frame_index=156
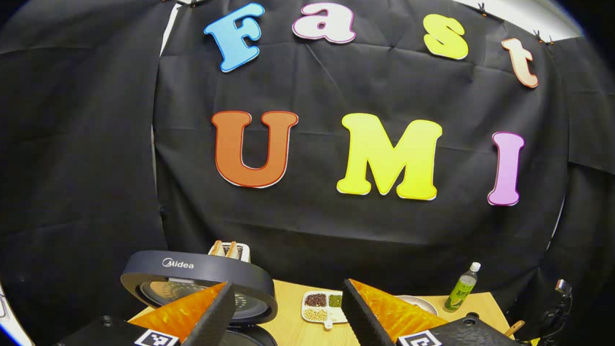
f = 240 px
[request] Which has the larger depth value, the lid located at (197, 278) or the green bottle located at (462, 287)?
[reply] the green bottle
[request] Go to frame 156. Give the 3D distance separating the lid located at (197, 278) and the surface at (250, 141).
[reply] 62.8 cm
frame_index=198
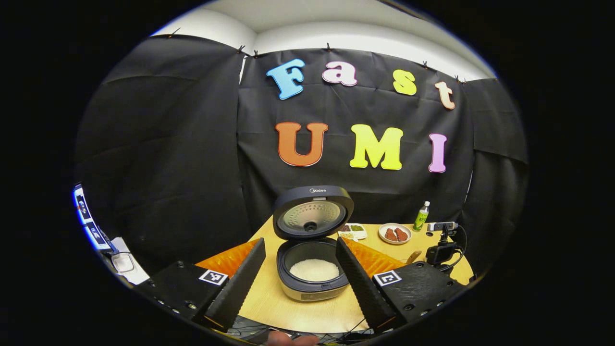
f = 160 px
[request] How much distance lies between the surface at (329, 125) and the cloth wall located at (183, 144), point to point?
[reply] 81.0 cm
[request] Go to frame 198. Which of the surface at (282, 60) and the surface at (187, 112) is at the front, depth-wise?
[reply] the surface at (187, 112)
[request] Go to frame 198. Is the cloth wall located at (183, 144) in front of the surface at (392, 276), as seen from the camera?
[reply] nope
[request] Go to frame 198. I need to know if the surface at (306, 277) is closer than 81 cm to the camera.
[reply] yep
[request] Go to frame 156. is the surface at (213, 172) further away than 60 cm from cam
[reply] yep
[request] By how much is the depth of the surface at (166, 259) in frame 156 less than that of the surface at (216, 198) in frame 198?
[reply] 57.5 cm
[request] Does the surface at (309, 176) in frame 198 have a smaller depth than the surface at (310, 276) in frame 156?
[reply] nope
